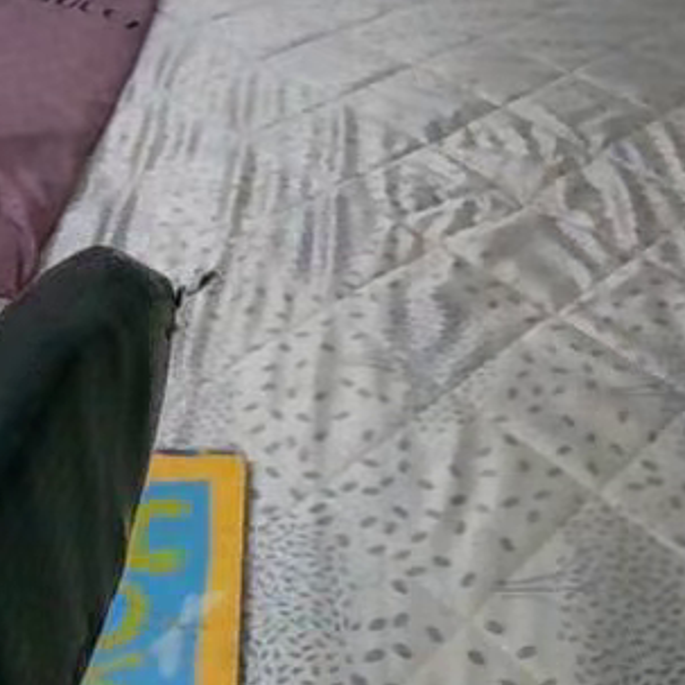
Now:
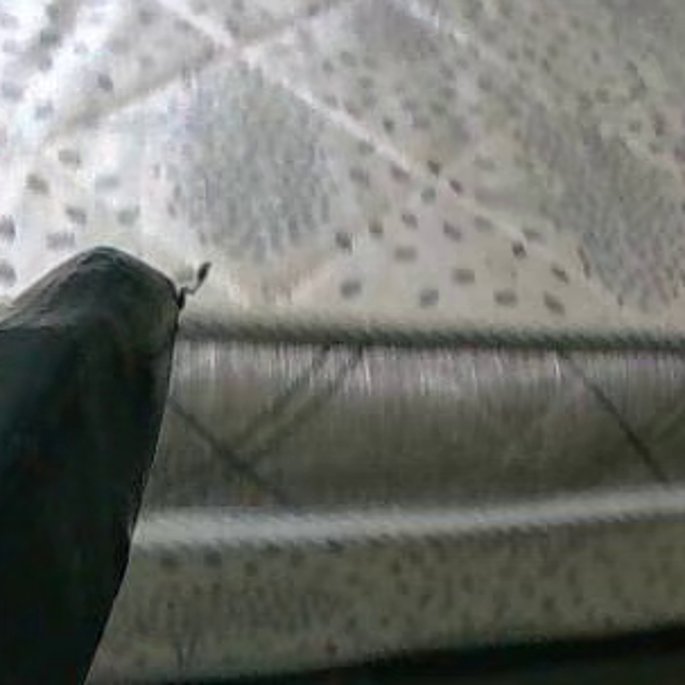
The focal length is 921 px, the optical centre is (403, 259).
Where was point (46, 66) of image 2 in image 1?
[461, 529]
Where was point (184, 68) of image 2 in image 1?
[562, 519]
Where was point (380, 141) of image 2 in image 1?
out of view
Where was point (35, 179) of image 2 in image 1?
[473, 652]
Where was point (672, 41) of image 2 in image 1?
out of view
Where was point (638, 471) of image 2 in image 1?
out of view
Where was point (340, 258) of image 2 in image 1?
out of view
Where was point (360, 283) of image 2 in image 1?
out of view
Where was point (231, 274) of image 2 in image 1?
out of view
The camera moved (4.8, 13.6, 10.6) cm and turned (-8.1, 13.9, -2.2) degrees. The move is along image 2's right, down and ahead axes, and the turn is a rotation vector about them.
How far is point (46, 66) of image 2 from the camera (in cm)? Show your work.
Same point in image 1: (461, 529)
Lens distortion: small
Without the rotation = (461, 529) rotated by (8.1, -13.9, 2.2) degrees = (229, 393)
Shift in y = 393 - 66 = 327 px
Pixels from centre = 393 - 259 = 134 px
Depth = (focal length * move down - pixels from centre * move ahead) / shift = (921 * 13.6 - 134 * 10.6) / 327 = (12525.6 - 1420.4) / 327 = 11105.2 / 327 = 34.0 cm
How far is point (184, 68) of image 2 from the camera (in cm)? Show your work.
Same point in image 1: (562, 519)
Lens distortion: small
Without the rotation = (562, 519) rotated by (8.1, -13.9, 2.2) degrees = (328, 382)
Shift in y = 382 - 68 = 314 px
Pixels from centre = 382 - 259 = 123 px
Depth = (focal length * move down - pixels from centre * move ahead) / shift = (921 * 13.6 - 123 * 10.6) / 314 = (12525.6 - 1303.8) / 314 = 11221.8 / 314 = 35.7 cm
